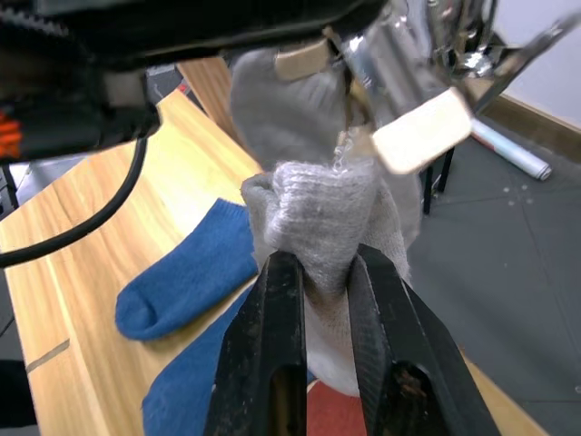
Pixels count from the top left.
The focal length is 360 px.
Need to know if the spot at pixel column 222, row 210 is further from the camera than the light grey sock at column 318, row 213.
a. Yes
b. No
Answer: a. Yes
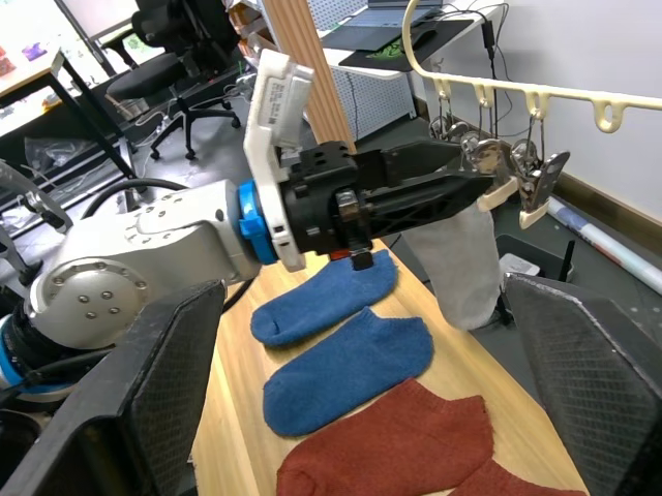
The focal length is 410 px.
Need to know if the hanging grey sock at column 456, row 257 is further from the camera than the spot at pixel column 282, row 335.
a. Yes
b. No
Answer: b. No
